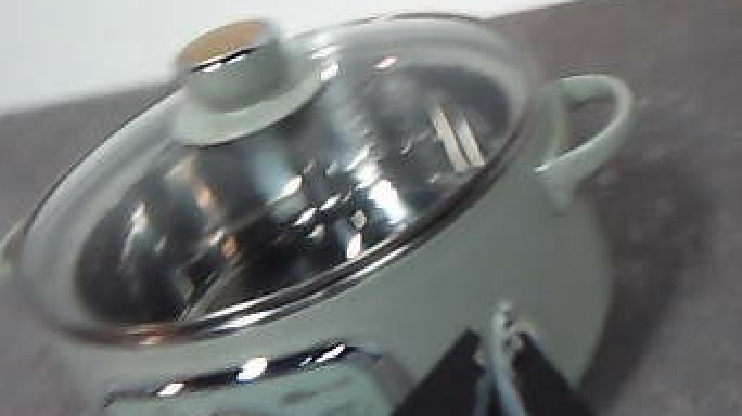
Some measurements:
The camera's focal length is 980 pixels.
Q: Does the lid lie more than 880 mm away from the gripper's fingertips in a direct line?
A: no
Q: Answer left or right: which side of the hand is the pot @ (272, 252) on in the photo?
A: left
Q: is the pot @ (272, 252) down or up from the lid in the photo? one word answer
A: down
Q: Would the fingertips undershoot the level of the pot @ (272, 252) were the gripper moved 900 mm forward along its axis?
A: no
